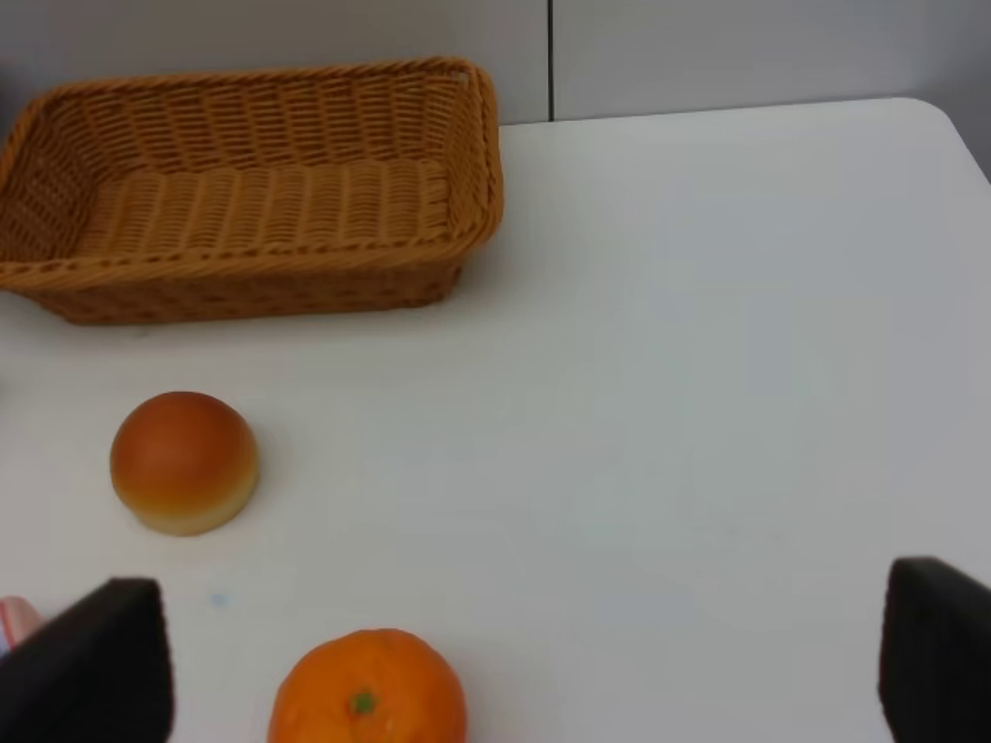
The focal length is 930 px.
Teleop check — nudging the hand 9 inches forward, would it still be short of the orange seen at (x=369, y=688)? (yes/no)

No.

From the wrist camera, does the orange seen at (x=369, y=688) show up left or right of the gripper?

left

